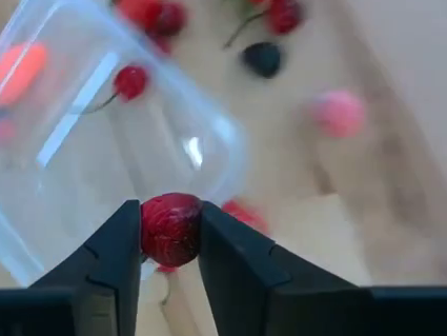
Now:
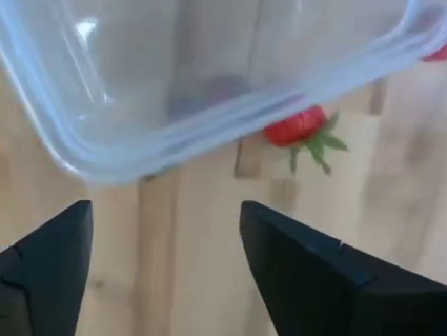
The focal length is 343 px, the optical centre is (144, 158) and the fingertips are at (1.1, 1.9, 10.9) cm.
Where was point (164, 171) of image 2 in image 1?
[169, 293]
